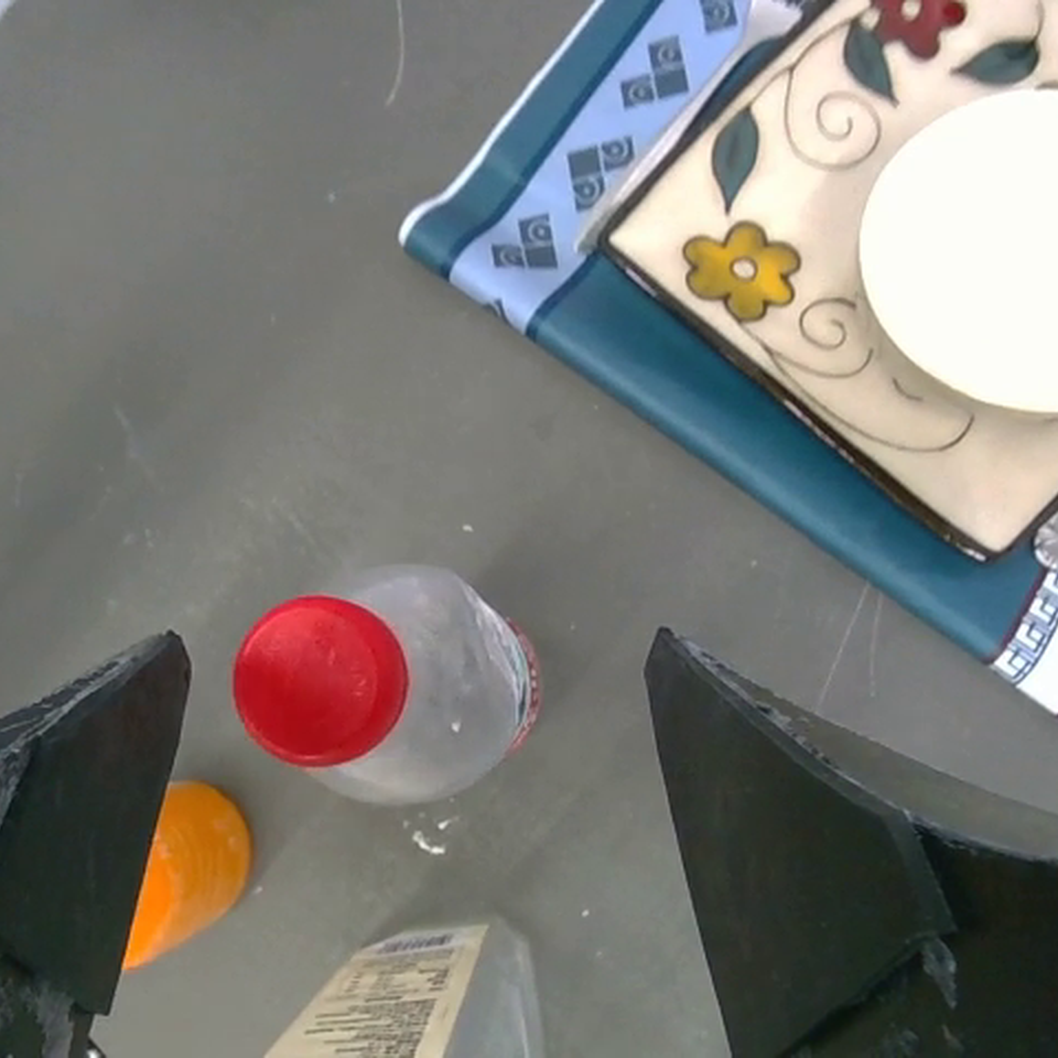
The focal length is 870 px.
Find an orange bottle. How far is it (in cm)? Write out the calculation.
Location: (201, 849)
Edge pixels: (178, 945), (216, 793)
Span in pixels = sqrt((216 - 178)^2 + (945 - 793)^2) = 157 px
Actual span ≈ 6.2 cm
Distance from the camera = focal length * actual span / span in pixels = 870 * 6.2 / 157 = 34.4 cm
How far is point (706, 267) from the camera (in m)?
0.372
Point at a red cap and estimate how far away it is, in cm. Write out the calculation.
Location: (318, 671)
Edge pixels: (234, 681), (406, 681)
Span in pixels = 406 - 234 = 172 px
Actual span ≈ 3.2 cm
Distance from the camera = focal length * actual span / span in pixels = 870 * 3.2 / 172 = 16.2 cm
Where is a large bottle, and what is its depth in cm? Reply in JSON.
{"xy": [386, 684], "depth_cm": 15.6}
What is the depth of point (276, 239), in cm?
43.1
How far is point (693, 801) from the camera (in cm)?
12.6
